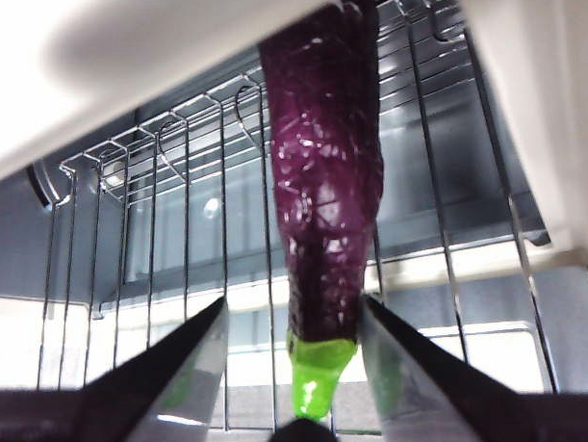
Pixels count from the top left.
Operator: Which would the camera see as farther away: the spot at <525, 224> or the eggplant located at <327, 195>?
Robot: The spot at <525, 224>.
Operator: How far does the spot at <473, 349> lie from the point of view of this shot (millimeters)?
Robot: 160 millimeters.
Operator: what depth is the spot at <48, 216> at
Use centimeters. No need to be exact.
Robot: 28 centimeters.
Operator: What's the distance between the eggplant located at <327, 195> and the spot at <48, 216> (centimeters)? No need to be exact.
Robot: 23 centimeters.
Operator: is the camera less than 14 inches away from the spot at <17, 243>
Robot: Yep.
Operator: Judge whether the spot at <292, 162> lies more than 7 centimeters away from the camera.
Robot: Yep.
